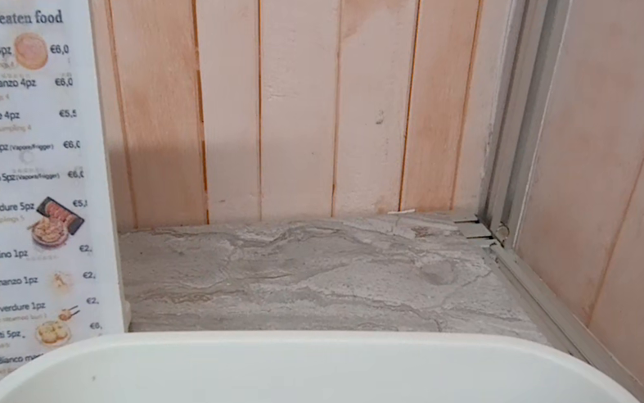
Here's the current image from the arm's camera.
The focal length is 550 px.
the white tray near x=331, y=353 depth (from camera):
8.8 inches
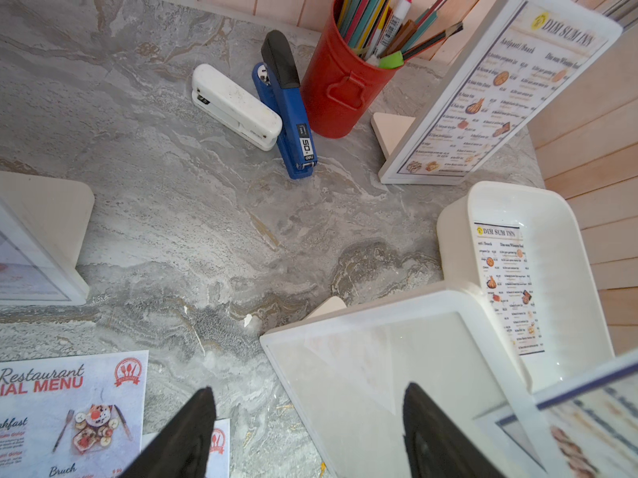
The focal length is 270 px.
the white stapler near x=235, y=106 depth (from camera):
11.2 inches
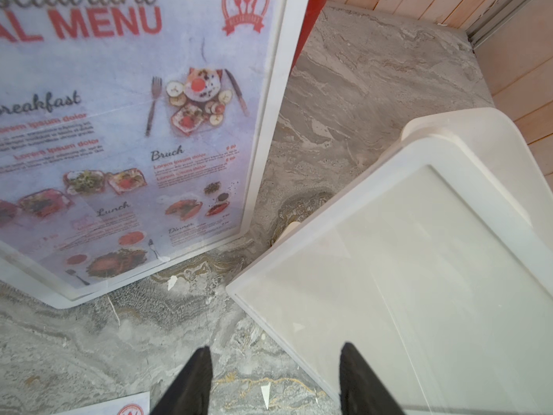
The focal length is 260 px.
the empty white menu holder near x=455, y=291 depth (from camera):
4.6 inches
